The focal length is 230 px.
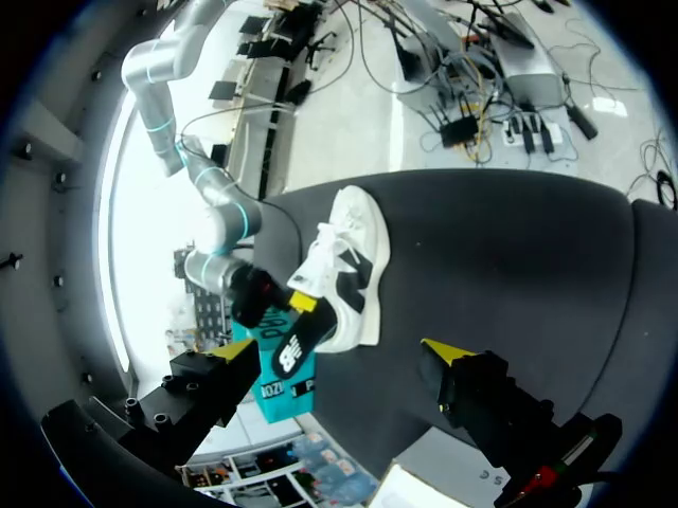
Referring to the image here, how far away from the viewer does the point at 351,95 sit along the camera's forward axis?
1.59 meters

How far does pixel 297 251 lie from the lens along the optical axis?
63.9cm

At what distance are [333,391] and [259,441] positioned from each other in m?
2.81

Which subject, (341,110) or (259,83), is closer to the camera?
(341,110)

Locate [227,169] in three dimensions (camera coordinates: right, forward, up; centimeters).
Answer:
(-134.6, 229.3, 107.9)

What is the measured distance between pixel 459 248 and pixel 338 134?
1.84 meters

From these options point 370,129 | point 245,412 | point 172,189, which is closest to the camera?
point 370,129

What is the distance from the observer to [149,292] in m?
2.34

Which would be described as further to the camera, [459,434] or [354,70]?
[354,70]

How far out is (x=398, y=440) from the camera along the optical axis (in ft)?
1.07

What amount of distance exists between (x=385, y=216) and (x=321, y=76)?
8.766 ft

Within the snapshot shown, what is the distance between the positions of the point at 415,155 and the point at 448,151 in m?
0.20

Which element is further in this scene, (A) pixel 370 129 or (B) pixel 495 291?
(A) pixel 370 129

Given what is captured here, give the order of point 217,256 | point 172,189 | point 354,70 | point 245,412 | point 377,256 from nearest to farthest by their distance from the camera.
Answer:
1. point 377,256
2. point 217,256
3. point 354,70
4. point 172,189
5. point 245,412

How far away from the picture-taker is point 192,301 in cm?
274.1

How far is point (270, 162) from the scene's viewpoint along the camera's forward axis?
3.12 m

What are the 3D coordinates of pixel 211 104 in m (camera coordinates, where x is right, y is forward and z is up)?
(-1.910, 2.325, 2.321)

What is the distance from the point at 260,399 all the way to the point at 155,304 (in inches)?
119.16

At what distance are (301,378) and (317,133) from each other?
2.21 metres

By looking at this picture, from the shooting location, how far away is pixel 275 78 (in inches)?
111.10

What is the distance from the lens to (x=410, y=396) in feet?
1.04

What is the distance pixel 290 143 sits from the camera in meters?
2.56

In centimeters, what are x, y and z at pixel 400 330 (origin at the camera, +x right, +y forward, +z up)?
(10.1, 34.4, -11.7)
